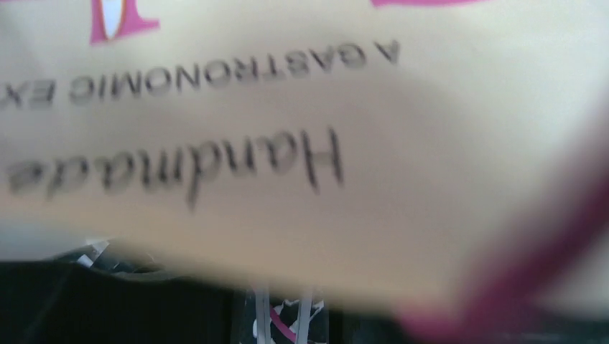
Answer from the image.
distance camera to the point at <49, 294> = 1.2 inches
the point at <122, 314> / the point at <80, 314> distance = 0.3 inches
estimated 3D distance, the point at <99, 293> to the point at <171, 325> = 0.9 inches
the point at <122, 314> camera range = 1.6 inches
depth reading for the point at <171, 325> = 2.2 inches
